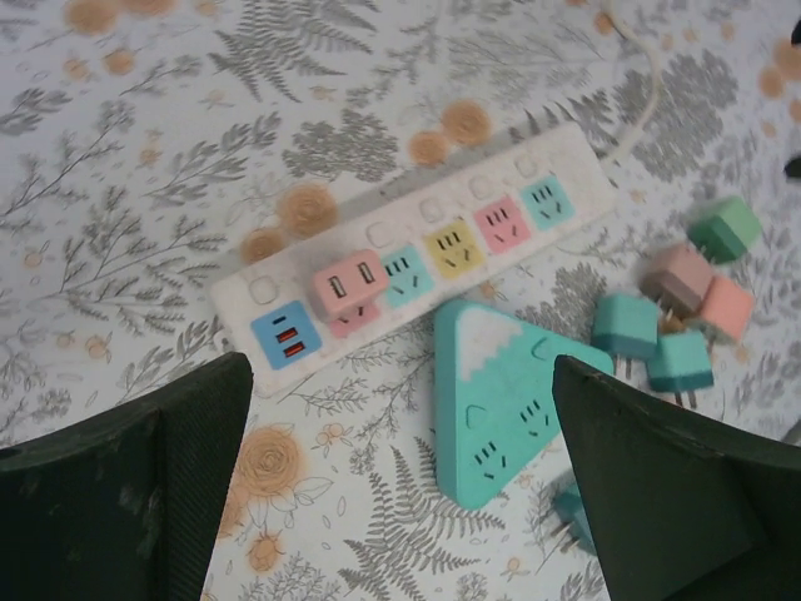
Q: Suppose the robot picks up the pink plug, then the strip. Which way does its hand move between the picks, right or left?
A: right
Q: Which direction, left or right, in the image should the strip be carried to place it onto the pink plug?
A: left
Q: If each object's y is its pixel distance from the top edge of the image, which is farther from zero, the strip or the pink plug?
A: the pink plug
